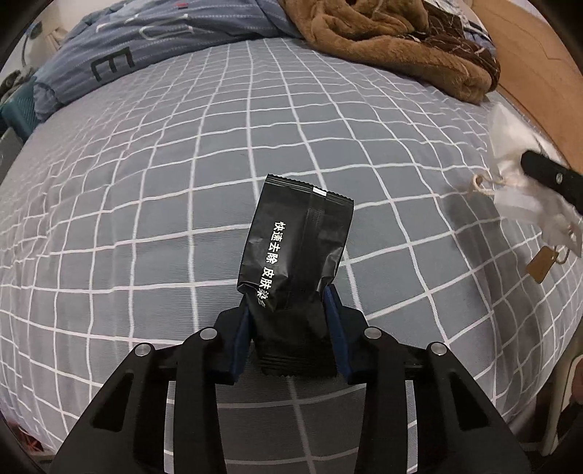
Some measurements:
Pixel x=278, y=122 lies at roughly 8.0in from the camera.
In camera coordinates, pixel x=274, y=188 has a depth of 5.1in.
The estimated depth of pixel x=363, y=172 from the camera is 6.8in.
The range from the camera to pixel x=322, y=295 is 4.4in.
